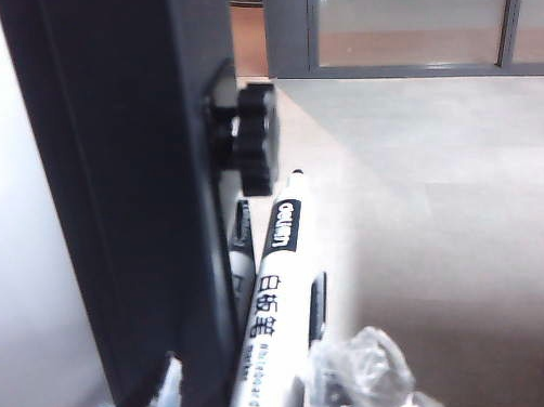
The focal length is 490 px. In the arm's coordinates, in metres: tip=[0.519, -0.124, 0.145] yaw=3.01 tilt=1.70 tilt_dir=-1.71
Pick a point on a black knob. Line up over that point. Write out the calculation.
Black knob: at (256, 142)
Going straight down, the gripper lands at: (246, 358)
Gap right in the picture ~ 0.004 m
Gap up in the picture ~ 0.008 m
Picture right, in the arm's axes = (cos(yaw), sin(yaw)) = (cos(3.01), sin(3.01)) = (-0.991, 0.131)
Picture up, in the arm's axes = (-sin(yaw), cos(yaw)) = (-0.131, -0.991)
Move = gap right * picture right + gap up * picture up = 0.004 * (-0.991, 0.131) + 0.008 * (-0.131, -0.991) = (-0.005, -0.007) m
New position = tip + move = (0.519, -0.124) + (-0.005, -0.007) = (0.514, -0.131) m
Distance to move = sqrt((-0.005)**2 + (-0.007)**2) = 0.009 m
Lined up already (within 0.02 m)? 0.009 < 0.02, so yes
